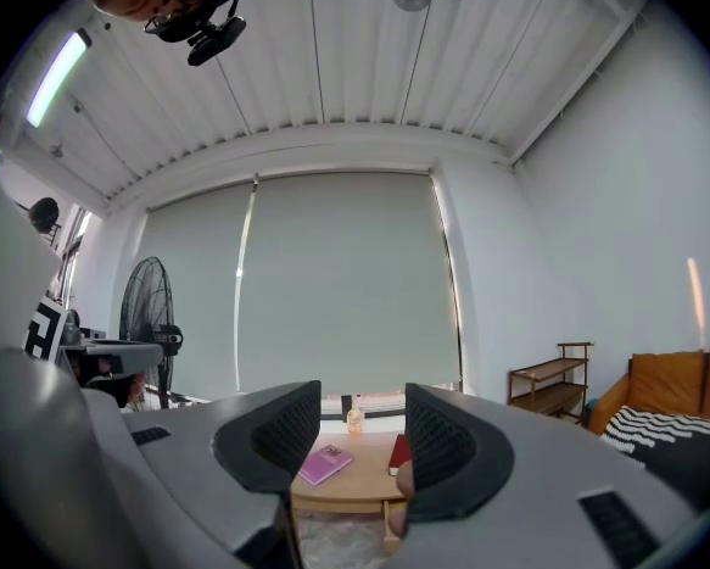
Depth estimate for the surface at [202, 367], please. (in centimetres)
119.0
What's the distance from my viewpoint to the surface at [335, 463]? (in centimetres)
61.9
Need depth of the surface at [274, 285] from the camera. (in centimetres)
135.3
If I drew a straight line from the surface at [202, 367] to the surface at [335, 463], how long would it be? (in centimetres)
129.8
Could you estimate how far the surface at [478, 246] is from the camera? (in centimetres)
123.0
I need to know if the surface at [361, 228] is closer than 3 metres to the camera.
yes
